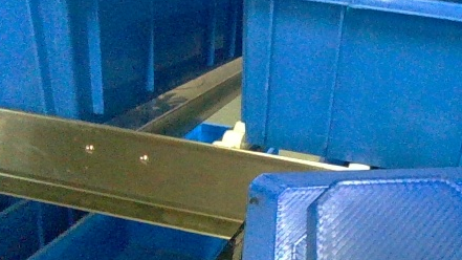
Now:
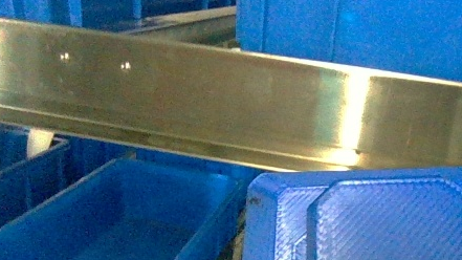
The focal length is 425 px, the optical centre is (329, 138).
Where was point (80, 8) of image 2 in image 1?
[102, 98]
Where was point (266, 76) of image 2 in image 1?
hidden
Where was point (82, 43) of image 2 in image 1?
[105, 137]
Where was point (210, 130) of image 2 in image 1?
[218, 213]
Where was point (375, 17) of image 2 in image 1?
[365, 112]
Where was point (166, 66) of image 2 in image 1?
[179, 160]
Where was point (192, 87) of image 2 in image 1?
[202, 178]
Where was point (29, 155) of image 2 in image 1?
hidden
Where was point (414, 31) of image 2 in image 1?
[400, 126]
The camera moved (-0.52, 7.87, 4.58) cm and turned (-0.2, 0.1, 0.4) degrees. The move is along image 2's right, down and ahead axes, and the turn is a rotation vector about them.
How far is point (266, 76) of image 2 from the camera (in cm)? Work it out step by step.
In image 1: hidden, so can't triangulate
Depth by eye ≈ 33.5 cm
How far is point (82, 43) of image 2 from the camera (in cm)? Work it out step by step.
In image 1: (105, 137)
Lens distortion: small
Without the rotation = (105, 137) rotated by (0.2, -0.1, -0.4) degrees = (104, 137)
Parallax in y = 137 - 43 = 94 px
Pixels from centre = 137 - 138 = -1 px
Depth = (focal length · move down - pixels from centre · move ahead) / parallax = (425 · 7.87 - (-1) · 4.58) / 94 = (3344.75 - (-4.58)) / 94 = 3349.33 / 94 = 35.6 cm
